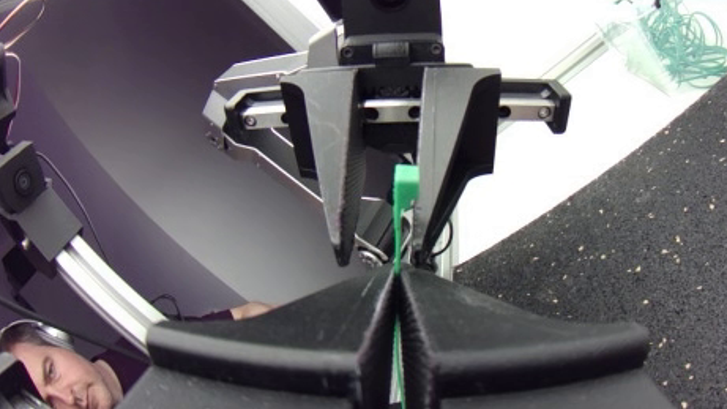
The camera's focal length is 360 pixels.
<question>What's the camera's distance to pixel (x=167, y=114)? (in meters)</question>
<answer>1.497</answer>
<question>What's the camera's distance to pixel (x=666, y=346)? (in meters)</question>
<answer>0.196</answer>
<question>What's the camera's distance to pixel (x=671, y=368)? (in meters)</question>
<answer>0.180</answer>
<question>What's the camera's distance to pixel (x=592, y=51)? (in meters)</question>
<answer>0.592</answer>
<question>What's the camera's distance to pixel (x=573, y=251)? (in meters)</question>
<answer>0.356</answer>
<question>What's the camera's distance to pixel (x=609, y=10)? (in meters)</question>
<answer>0.308</answer>
